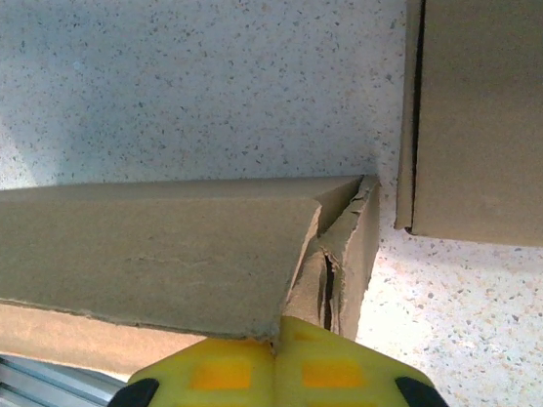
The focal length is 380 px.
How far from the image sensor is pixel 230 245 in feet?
0.348

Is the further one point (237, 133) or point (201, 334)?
point (237, 133)

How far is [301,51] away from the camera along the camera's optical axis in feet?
0.834

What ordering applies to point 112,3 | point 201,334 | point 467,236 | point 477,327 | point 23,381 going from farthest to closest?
point 23,381 > point 112,3 > point 477,327 > point 467,236 > point 201,334

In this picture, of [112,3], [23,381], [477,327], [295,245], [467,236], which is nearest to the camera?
[295,245]

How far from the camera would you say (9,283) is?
0.106 metres

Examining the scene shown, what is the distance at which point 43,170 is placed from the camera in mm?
349

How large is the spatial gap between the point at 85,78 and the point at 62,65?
2.8 centimetres

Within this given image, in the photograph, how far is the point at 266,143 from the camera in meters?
0.273

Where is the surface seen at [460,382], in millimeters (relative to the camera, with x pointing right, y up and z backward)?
(126, -119, -255)

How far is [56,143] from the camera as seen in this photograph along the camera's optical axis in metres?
0.339

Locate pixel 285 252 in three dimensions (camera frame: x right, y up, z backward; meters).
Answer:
(0.004, -0.013, -0.099)

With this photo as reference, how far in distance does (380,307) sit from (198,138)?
18.0cm

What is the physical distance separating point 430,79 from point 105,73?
0.251 metres

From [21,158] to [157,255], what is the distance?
12.86 inches

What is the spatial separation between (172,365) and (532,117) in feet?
0.604

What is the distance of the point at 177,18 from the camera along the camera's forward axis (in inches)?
11.03

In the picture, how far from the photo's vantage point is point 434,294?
25.1 centimetres

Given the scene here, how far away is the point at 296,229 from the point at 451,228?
0.384 ft

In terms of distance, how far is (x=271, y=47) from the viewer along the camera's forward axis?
0.261 m

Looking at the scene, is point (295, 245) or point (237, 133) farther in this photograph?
point (237, 133)

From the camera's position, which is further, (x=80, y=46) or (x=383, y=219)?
(x=80, y=46)

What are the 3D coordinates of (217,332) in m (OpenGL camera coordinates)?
(-0.011, -0.026, -0.079)
